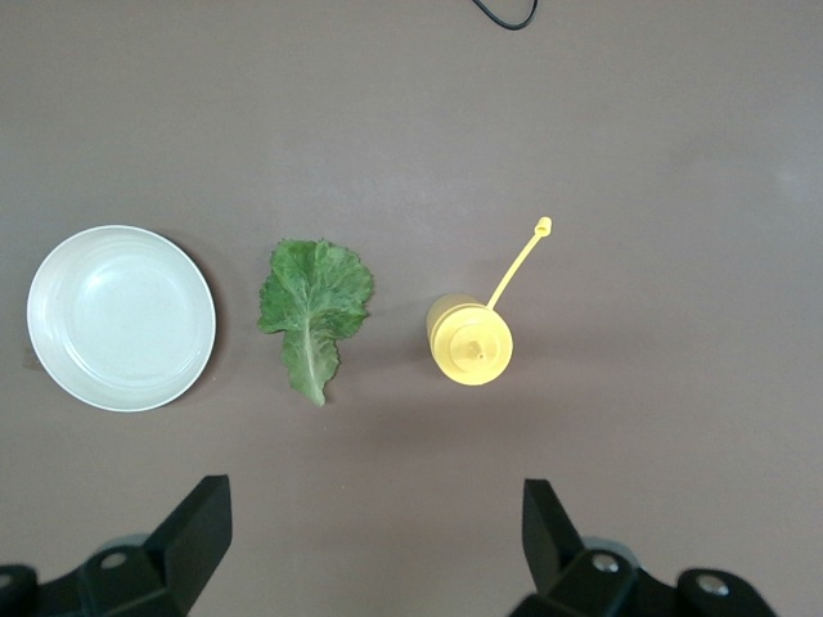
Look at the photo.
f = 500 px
The green lettuce leaf and the yellow squeeze bottle, which one is more close to the robot fingers? The yellow squeeze bottle.
